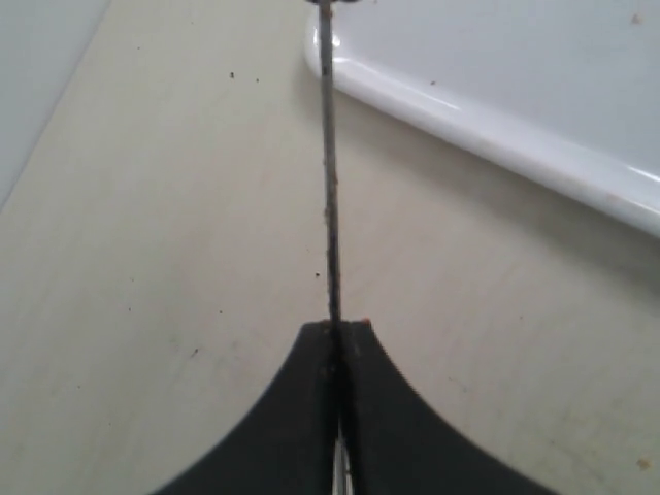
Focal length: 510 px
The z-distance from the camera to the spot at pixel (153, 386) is 0.246 m.
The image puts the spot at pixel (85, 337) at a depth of 0.282 m.
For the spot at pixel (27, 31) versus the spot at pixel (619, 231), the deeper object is the spot at pixel (27, 31).
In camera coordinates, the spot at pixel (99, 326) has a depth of 0.278 m.
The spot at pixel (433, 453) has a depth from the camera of 0.067 m.
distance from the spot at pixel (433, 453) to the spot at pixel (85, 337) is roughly 0.263 m
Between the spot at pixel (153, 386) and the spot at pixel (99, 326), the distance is 0.056 m.
